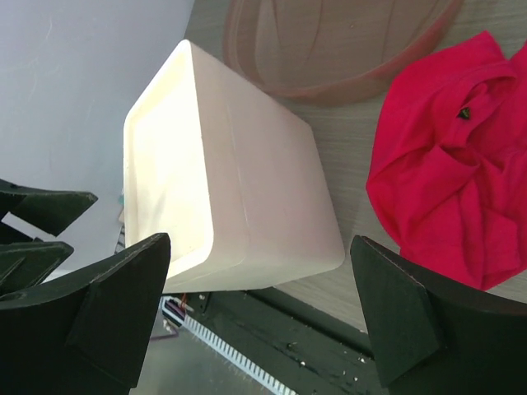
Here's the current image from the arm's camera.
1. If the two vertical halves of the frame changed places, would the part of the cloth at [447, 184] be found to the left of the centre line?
yes
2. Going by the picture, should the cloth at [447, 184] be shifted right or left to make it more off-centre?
right
